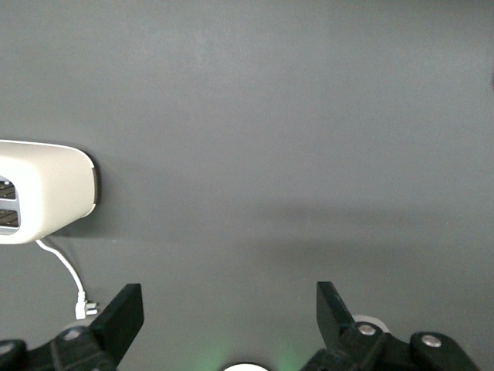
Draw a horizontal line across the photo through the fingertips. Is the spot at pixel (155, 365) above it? no
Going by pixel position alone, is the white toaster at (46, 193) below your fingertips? no
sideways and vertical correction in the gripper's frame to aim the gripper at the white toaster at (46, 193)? 27.8cm to the left, 3.3cm up
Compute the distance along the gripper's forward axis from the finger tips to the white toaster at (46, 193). around 26.1cm
